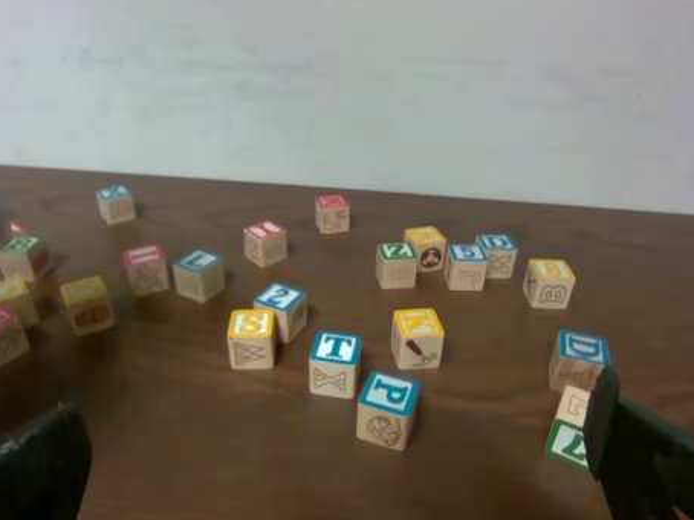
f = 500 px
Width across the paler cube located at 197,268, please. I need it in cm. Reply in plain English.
A gripper closing on the paler cube located at 197,268 needs an opening of about 4 centimetres.
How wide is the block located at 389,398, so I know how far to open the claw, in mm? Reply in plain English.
The width across the block located at 389,398 works out to 31 millimetres.
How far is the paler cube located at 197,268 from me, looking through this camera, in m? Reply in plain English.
The camera is separated from the paler cube located at 197,268 by 0.40 metres.
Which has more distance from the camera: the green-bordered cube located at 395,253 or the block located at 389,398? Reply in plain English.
Between the block located at 389,398 and the green-bordered cube located at 395,253, the one lying at greater depth is the green-bordered cube.
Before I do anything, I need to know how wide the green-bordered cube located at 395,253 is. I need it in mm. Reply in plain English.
The green-bordered cube located at 395,253 measures 34 millimetres across.
